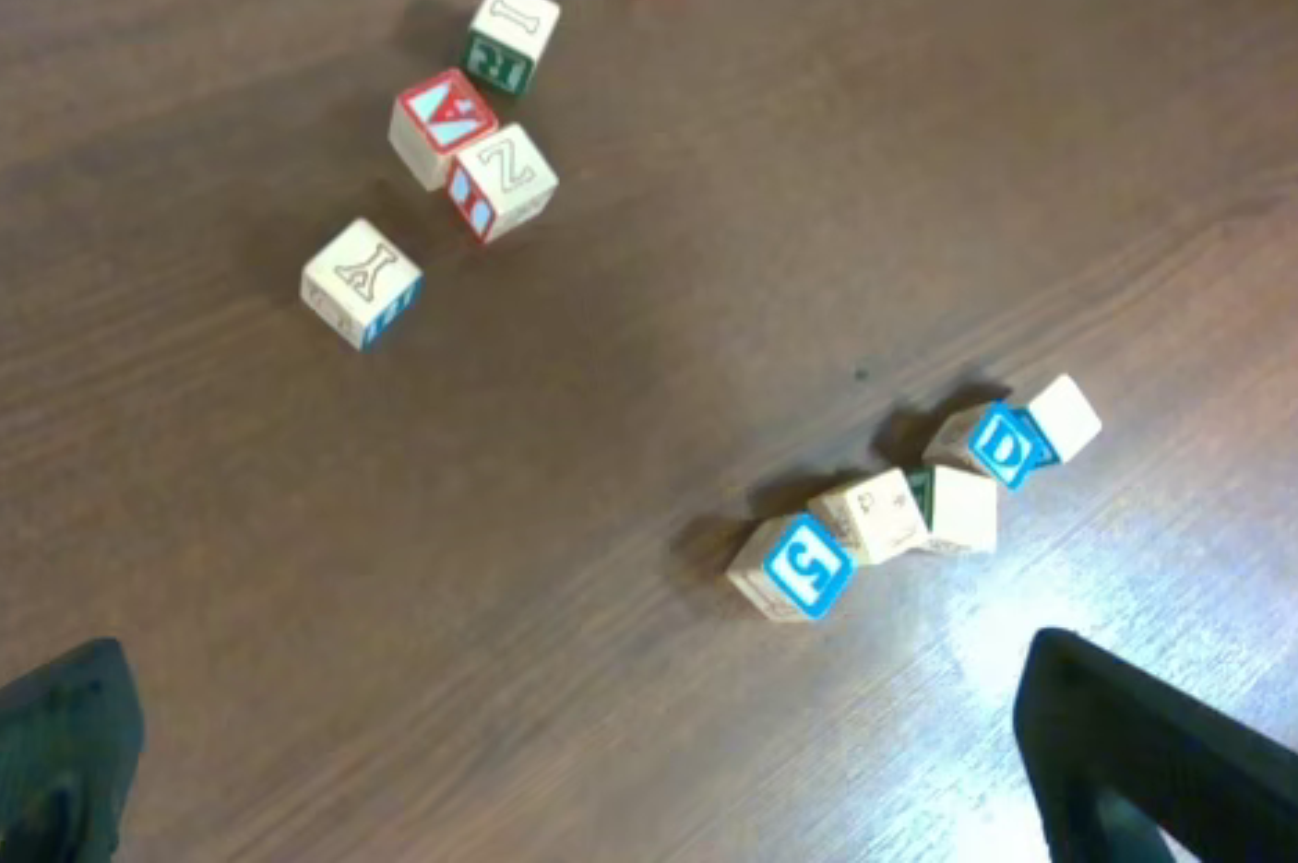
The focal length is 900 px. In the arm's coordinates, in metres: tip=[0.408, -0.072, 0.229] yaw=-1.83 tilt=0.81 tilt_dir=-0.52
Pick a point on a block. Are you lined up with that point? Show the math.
Block: pixel (363, 277)
Spot straight below the gripper: (394, 667)
Offset right in the image: about -0.023 m
Offset up in the image: about 0.130 m
Image right, in the arm's axes = (cos(yaw), sin(yaw)) = (cos(-1.83), sin(-1.83)) = (-0.256, -0.967)
Image up, in the arm's axes = (-sin(yaw), cos(yaw)) = (0.967, -0.256)
Move = offset right * image right + offset up * image up = -0.023 * (-0.256, -0.967) + 0.130 * (0.967, -0.256) = (0.132, -0.011) m
New position = tip + move = (0.408, -0.072) + (0.132, -0.011) = (0.540, -0.083) m
Length of the move = sqrt(0.132^2 + (-0.011)^2) = 0.132 m
Lined up (within 0.02 m)? 0.132 >= 0.02, so no
